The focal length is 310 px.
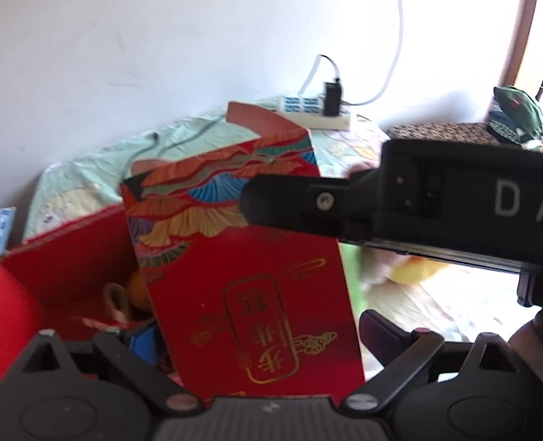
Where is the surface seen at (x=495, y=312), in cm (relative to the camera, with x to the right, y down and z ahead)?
(31.7, 12.5, 33.4)

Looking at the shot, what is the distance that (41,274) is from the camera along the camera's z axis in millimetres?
291

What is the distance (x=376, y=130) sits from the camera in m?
0.635

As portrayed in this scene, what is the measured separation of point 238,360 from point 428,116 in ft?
3.311

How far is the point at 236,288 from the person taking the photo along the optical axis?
126mm

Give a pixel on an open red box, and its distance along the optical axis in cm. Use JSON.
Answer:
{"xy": [58, 269], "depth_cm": 30.1}

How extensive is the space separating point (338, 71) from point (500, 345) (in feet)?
2.359

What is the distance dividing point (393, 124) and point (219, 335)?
35.21 inches

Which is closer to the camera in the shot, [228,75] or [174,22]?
[174,22]

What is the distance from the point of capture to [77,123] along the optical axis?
549mm

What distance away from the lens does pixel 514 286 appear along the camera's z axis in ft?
1.177

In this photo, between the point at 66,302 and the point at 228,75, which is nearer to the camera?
the point at 66,302

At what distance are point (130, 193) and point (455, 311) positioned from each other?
39.9 cm

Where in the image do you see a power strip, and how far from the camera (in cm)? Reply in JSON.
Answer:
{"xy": [317, 115], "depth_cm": 62.0}

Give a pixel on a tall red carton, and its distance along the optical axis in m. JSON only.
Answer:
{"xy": [260, 294], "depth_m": 0.127}

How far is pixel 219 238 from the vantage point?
0.128 m

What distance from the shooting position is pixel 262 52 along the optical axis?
58.7cm

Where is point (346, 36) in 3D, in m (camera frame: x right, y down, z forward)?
(0.171, -0.427, 0.601)

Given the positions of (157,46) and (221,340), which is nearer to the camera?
(221,340)

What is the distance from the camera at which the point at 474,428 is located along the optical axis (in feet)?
0.131
